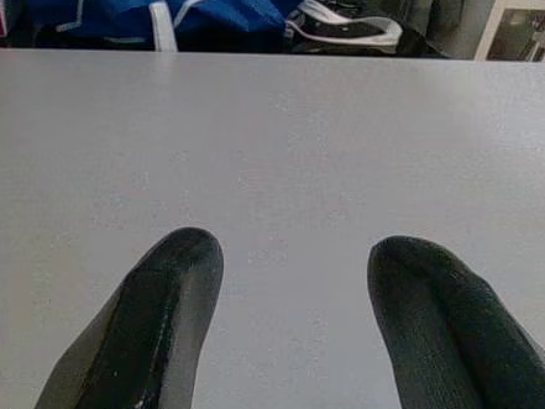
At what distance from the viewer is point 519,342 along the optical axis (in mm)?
66

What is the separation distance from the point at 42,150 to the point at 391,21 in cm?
59.0

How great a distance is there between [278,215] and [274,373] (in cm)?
14.3

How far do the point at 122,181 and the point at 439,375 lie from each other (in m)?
0.367

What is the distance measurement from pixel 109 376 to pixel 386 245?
58 mm

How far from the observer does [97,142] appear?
449mm

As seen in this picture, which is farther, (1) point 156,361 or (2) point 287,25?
(2) point 287,25

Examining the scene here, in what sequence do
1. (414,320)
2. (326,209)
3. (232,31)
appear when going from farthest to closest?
(232,31) > (326,209) > (414,320)

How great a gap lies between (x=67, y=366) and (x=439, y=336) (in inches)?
2.04

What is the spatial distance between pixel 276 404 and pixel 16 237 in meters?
0.212

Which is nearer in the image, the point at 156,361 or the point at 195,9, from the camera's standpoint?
the point at 156,361

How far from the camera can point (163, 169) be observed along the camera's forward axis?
42.6cm

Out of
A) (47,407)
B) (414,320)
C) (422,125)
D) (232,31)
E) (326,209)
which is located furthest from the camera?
(232,31)

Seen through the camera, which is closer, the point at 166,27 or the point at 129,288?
the point at 129,288

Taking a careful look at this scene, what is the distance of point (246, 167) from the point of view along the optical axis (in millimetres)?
442

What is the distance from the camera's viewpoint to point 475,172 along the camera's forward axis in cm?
48.0

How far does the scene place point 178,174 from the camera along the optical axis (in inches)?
16.61

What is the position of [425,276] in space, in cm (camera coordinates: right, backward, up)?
(2.4, -8.1, -1.1)

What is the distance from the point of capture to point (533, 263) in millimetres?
381

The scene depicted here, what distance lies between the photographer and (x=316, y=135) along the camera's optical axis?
0.503 metres

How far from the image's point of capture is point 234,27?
680 mm

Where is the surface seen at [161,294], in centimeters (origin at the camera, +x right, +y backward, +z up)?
(-1.6, -7.2, -1.3)

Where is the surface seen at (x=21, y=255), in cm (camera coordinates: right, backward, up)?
(-16.8, -32.9, -3.4)
